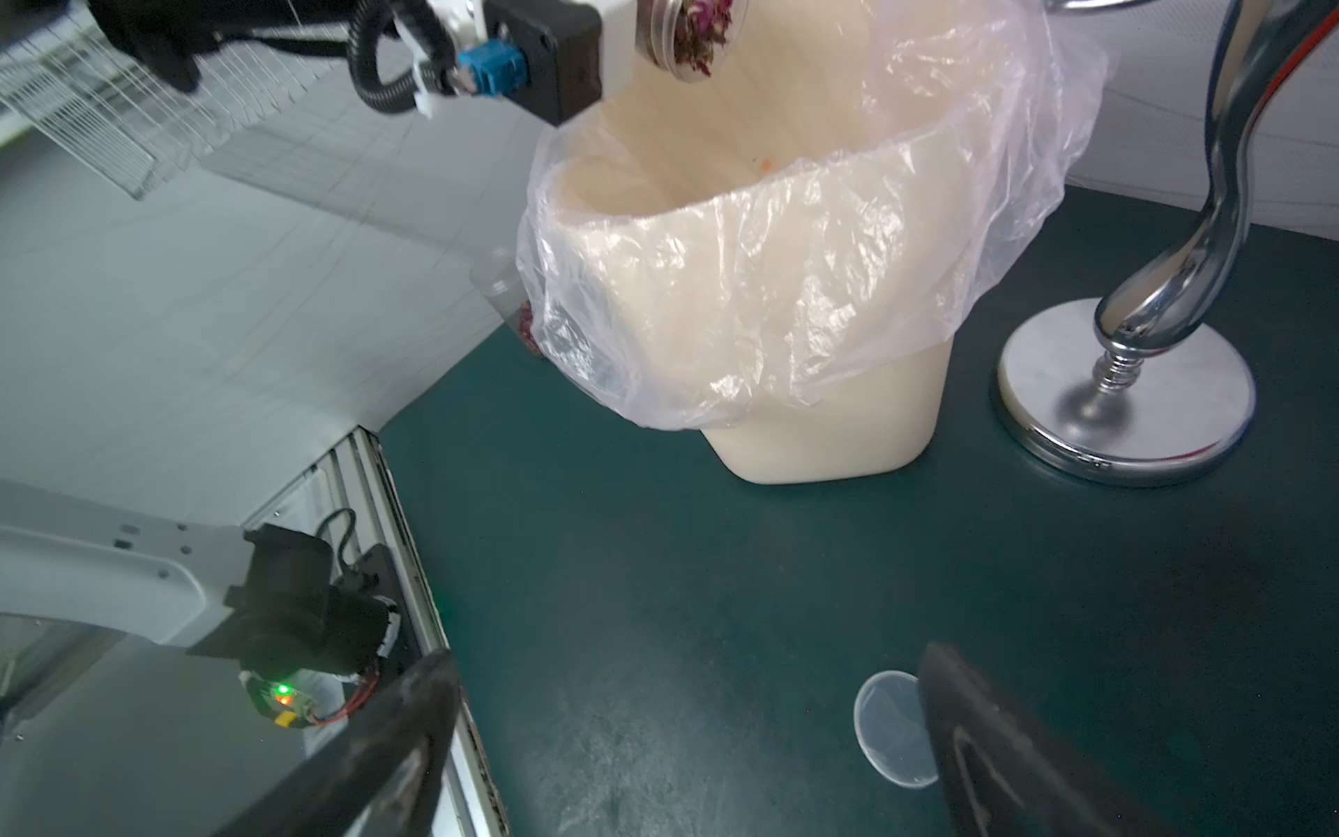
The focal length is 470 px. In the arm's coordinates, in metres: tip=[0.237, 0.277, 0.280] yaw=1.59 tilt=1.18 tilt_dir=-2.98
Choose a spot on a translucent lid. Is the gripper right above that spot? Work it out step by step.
Translucent lid: pixel (890, 716)
Spot straight below the gripper: (825, 775)
Offset right in the picture ≈ 0.045 m
Offset up in the picture ≈ 0.028 m
Picture right, in the arm's axes = (cos(yaw), sin(yaw)) = (cos(1.59), sin(1.59)) = (-0.019, 1.000)
Picture up, in the arm's axes = (-sin(yaw), cos(yaw)) = (-1.000, -0.019)
Move = offset right × picture right + offset up × picture up = 0.045 × (-0.019, 1.000) + 0.028 × (-1.000, -0.019) = (-0.029, 0.044) m
Target = tip + move = (0.237, 0.277) + (-0.029, 0.044) = (0.208, 0.321) m
Length of the move = √((-0.029)² + 0.044²) = 0.053 m
Lined up (within 0.02 m)? 0.053 ≥ 0.02, so no
